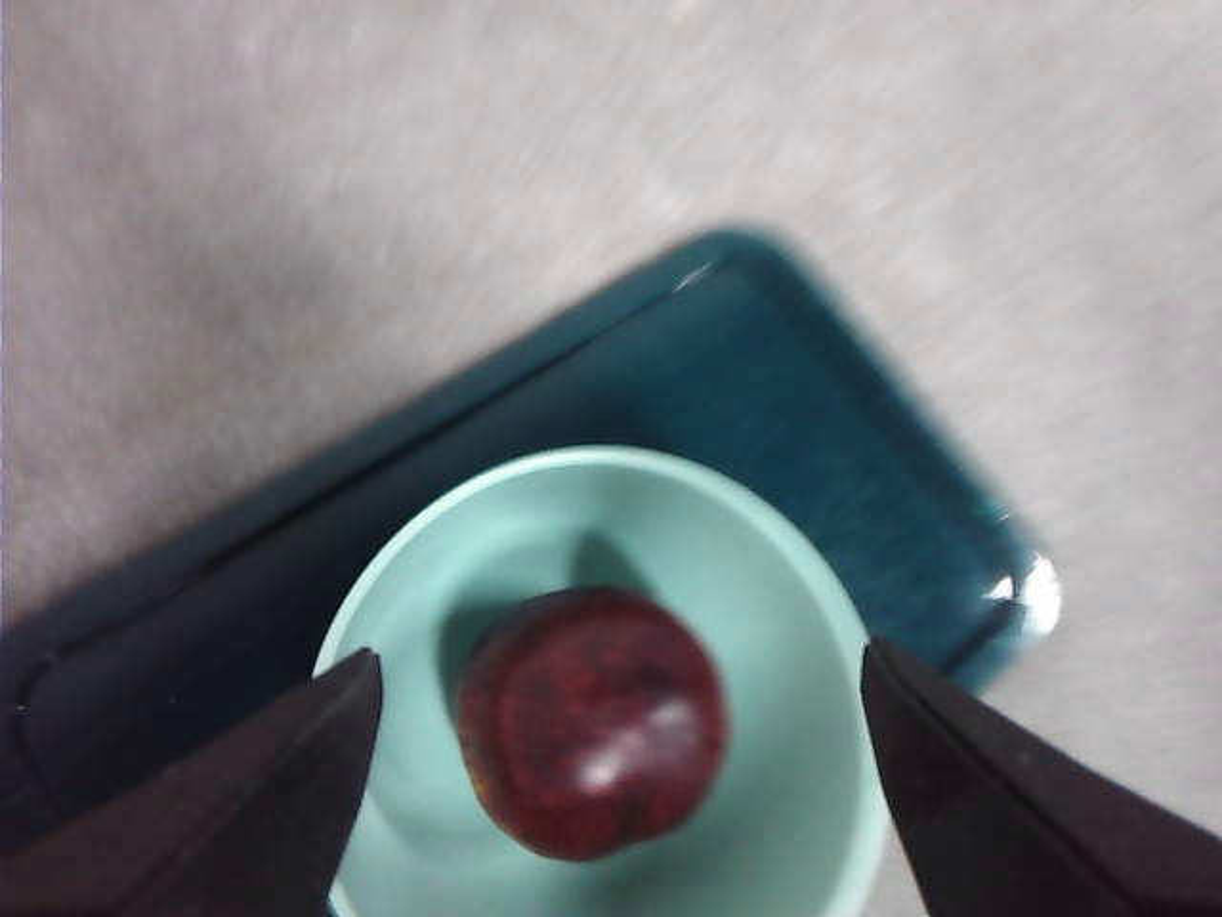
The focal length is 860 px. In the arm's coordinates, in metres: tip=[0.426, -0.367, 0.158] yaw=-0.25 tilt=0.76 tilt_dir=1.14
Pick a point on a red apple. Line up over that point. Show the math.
Red apple: pixel (592, 707)
Spot straight below the gripper: (572, 720)
Error right in the image ≈ 0.004 m
Error up in the image ≈ 0.003 m
Image right, in the arm's axes = (cos(yaw), sin(yaw)) = (cos(-0.25), sin(-0.25)) = (0.969, -0.247)
Image up, in the arm's axes = (-sin(yaw), cos(yaw)) = (0.247, 0.969)
Move = error right * image right + error up * image up = 0.004 * (0.969, -0.247) + 0.003 * (0.247, 0.969) = (0.005, 0.002) m
New position = tip + move = (0.426, -0.367) + (0.005, 0.002) = (0.431, -0.365) m
Distance to move = sqrt(0.005^2 + 0.002^2) = 0.005 m
Lined up before the move (within 0.02 m)? 0.005 < 0.02, so yes
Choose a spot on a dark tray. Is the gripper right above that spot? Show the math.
Dark tray: pixel (711, 358)
Spot straight below the gripper: (572, 720)
Error right in the image ≈ 0.047 m
Error up in the image ≈ 0.116 m
Image right, in the arm's axes = (cos(yaw), sin(yaw)) = (cos(-0.25), sin(-0.25)) = (0.969, -0.247)
Image up, in the arm's axes = (-sin(yaw), cos(yaw)) = (0.247, 0.969)
Move = error right * image right + error up * image up = 0.047 * (0.969, -0.247) + 0.116 * (0.247, 0.969) = (0.074, 0.101) m
New position = tip + move = (0.426, -0.367) + (0.074, 0.101) = (0.500, -0.266) m
Distance to move = sqrt(0.074^2 + 0.101^2) = 0.125 m
Lined up (within 0.02 m)? 0.125 >= 0.02, so no
